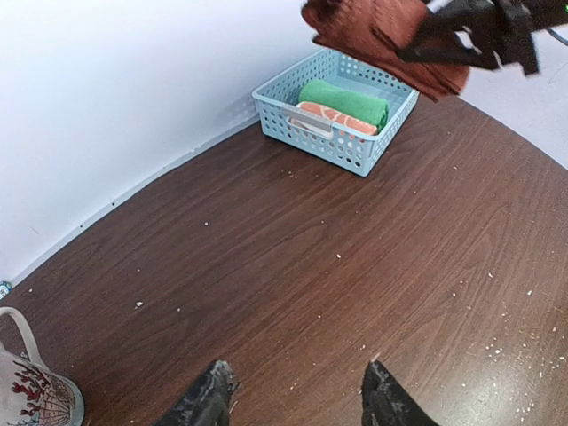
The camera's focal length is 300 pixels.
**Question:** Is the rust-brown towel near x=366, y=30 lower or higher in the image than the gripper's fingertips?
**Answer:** higher

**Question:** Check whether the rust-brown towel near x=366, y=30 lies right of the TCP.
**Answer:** yes

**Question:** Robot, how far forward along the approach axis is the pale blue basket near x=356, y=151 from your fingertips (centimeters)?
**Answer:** 33.6

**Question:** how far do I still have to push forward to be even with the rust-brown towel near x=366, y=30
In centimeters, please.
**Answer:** 13.0

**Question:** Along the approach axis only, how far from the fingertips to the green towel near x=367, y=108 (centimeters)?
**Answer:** 38.8

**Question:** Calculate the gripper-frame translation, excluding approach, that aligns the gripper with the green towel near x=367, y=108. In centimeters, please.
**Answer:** 10.9 right and 7.0 up

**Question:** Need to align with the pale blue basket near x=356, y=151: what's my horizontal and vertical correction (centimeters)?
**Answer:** 8.4 right and 1.2 up

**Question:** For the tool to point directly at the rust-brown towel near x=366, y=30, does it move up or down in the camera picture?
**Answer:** up

